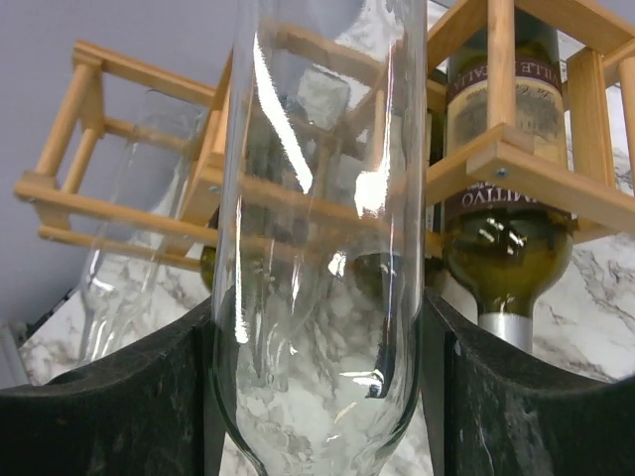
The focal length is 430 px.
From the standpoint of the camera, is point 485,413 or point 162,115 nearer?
point 485,413

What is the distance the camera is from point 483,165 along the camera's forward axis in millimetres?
182

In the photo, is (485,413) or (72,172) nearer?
(485,413)

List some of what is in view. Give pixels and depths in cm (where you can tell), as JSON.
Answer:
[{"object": "clear bottle", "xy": [125, 248]}, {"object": "dark green labelled bottle", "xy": [507, 238], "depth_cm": 22.9}]

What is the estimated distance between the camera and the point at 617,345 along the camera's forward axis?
0.330 metres

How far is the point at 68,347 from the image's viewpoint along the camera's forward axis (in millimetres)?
560

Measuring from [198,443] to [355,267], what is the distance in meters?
0.055

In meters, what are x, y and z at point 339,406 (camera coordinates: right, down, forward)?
(0.006, 0.042, 0.107)

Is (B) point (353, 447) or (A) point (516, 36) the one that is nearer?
(B) point (353, 447)

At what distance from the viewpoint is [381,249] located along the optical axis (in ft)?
0.376

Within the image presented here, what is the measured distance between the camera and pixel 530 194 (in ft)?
0.647

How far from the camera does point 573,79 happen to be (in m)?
0.268

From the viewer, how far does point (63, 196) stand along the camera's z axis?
0.305m

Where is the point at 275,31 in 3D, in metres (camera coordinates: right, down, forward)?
(-0.012, -0.058, 0.122)

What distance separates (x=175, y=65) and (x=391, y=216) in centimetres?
49.6

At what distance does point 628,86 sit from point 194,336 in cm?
28.3

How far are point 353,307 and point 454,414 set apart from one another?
0.038 meters

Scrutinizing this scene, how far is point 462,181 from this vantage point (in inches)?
8.37
